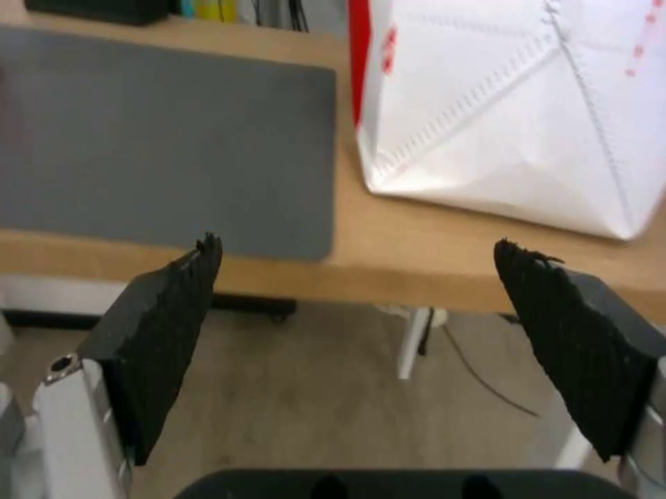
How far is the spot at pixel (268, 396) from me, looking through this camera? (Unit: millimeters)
approx. 1019 millimeters
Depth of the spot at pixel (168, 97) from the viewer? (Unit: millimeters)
approx. 369 millimeters
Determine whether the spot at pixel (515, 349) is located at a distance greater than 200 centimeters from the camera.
no
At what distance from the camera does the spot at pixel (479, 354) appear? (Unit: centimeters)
approx. 124.4 centimeters
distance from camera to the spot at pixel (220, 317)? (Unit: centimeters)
approx. 120.4 centimeters
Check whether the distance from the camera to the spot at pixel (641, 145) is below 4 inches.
no
